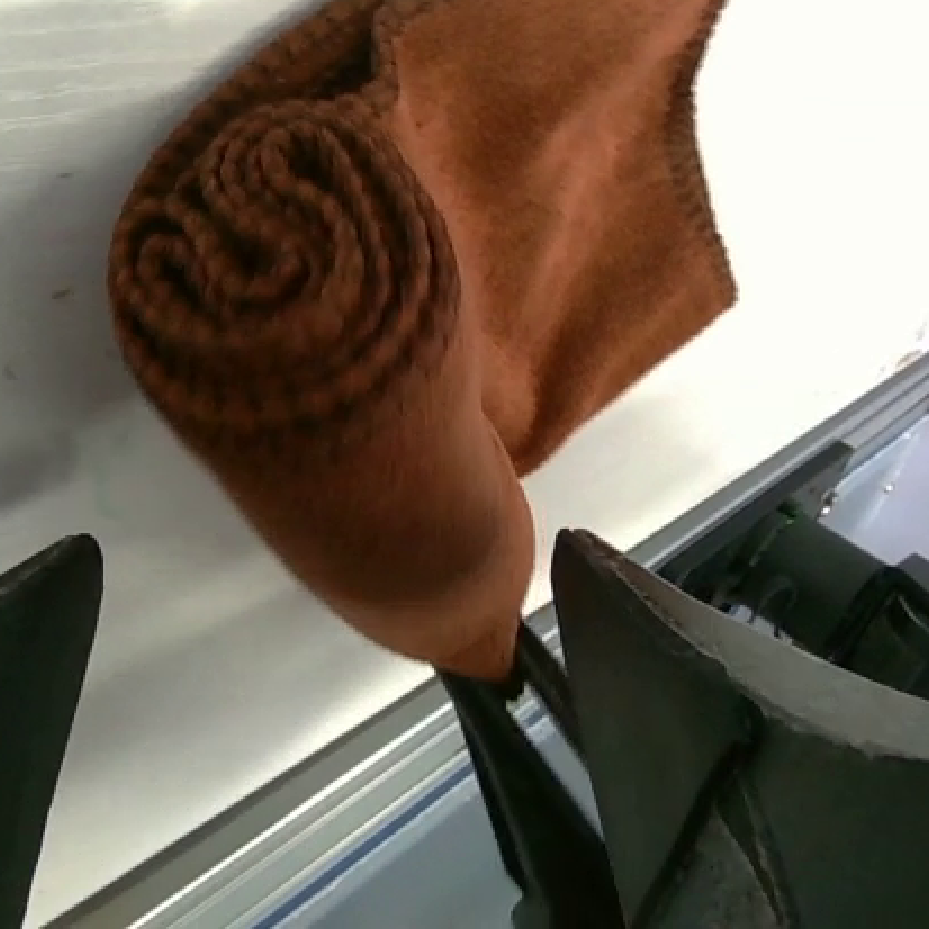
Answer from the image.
- the rust-brown towel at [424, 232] L/R of the gripper: right
- the rust-brown towel depth: 5 in
